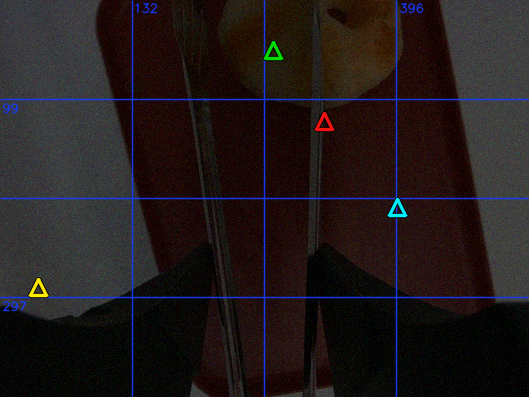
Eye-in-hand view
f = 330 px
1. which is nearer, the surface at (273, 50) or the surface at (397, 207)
The surface at (273, 50)
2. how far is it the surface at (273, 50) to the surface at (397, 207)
13.0 centimeters
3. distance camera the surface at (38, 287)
25.5 centimeters
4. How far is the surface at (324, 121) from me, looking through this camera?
22.0 centimeters
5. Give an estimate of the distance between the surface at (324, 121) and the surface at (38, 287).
25.5 centimeters
